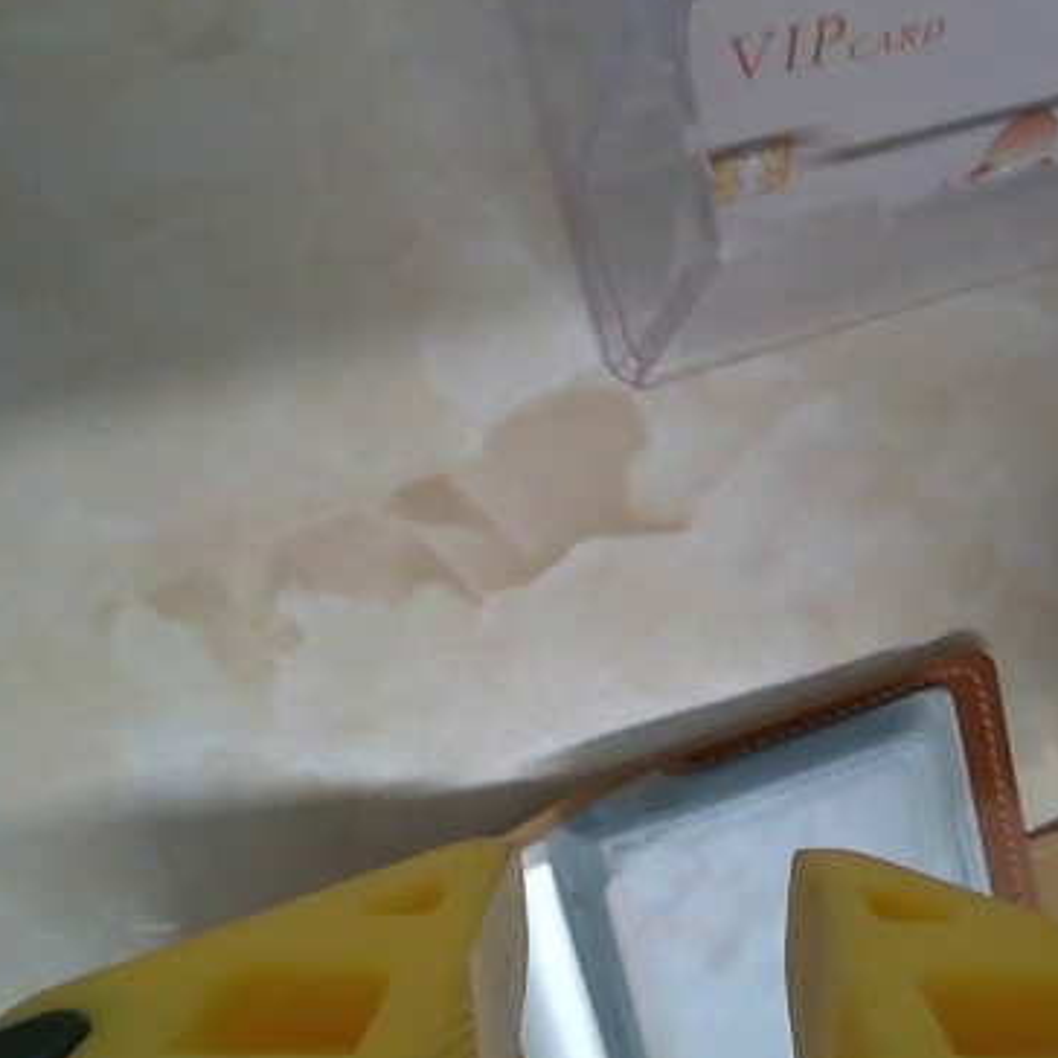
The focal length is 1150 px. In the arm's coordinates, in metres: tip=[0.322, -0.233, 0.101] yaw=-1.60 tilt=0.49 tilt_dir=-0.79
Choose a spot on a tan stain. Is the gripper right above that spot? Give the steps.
Tan stain: pixel (524, 489)
Going straight down, the gripper lands at: (463, 652)
Error right in the image ≈ 0.009 m
Error up in the image ≈ 0.025 m
Image right, in the arm's axes = (cos(yaw), sin(yaw)) = (cos(-1.60), sin(-1.60)) = (-0.029, -1.000)
Image up, in the arm's axes = (-sin(yaw), cos(yaw)) = (1.000, -0.029)
Move = error right · image right + error up · image up = 0.009 · (-0.029, -1.000) + 0.025 · (1.000, -0.029) = (0.025, -0.010) m
New position = tip + move = (0.322, -0.233) + (0.025, -0.010) = (0.347, -0.243) m
Length of the move = √(0.025² + (-0.010)²) = 0.027 m
Lined up (within 0.02 m)? 0.027 ≥ 0.02, so no
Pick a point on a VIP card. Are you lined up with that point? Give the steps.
VIP card: pixel (989, 27)
Going straight down, the gripper lands at: (463, 652)
Error right in the image ≈ 0.061 m
Error up in the image ≈ 0.088 m
Image right, in the arm's axes = (cos(yaw), sin(yaw)) = (cos(-1.60), sin(-1.60)) = (-0.029, -1.000)
Image up, in the arm's axes = (-sin(yaw), cos(yaw)) = (1.000, -0.029)
Move = error right · image right + error up · image up = 0.061 · (-0.029, -1.000) + 0.088 · (1.000, -0.029) = (0.086, -0.064) m
New position = tip + move = (0.322, -0.233) + (0.086, -0.064) = (0.408, -0.297) m
Length of the move = √(0.086² + (-0.064)²) = 0.107 m
Lined up (within 0.02 m)? 0.107 ≥ 0.02, so no
